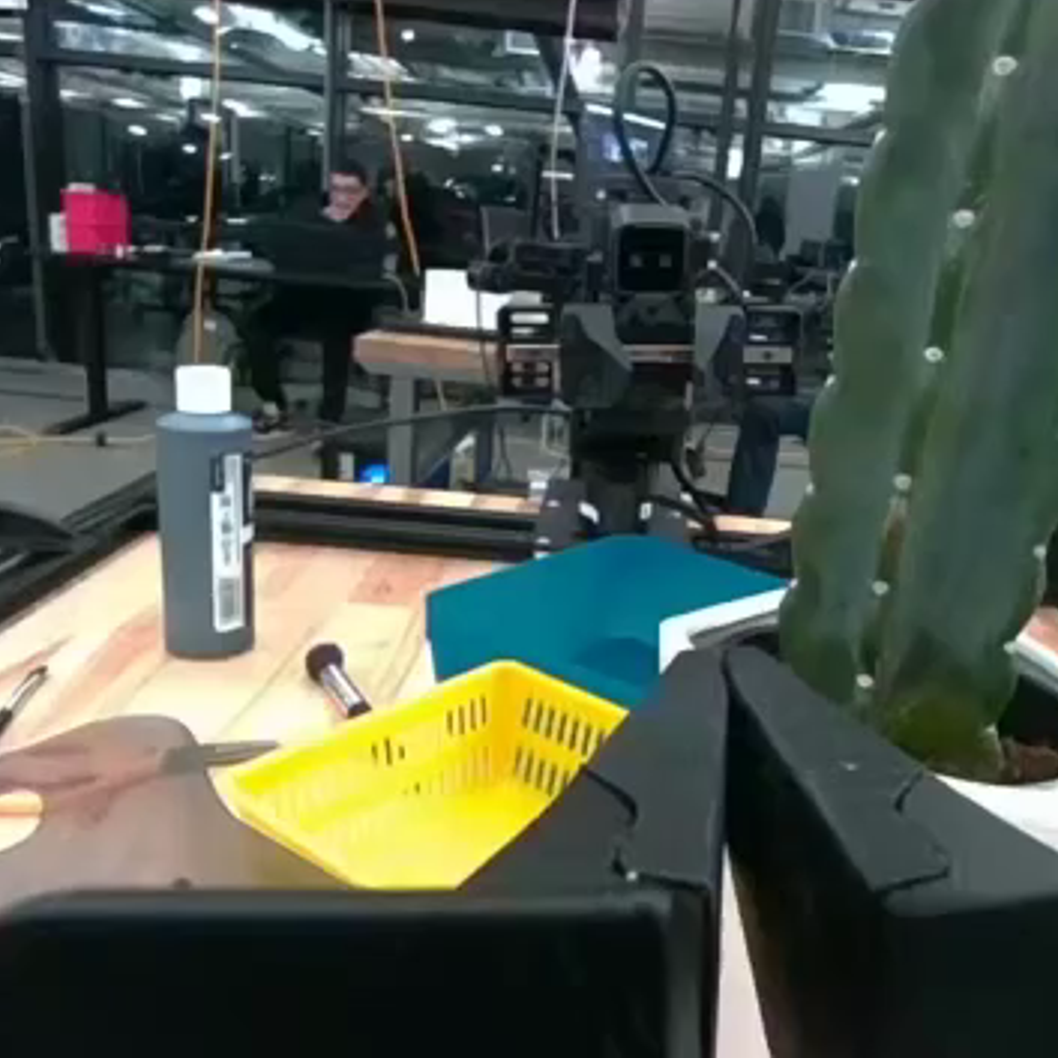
How long is the grey white-capped bottle in reality?
a: 107 mm b: 164 mm
b: 164 mm
Work out whether the yellow basket or the white cap is the more distant one.
a: the yellow basket b: the white cap
b: the white cap
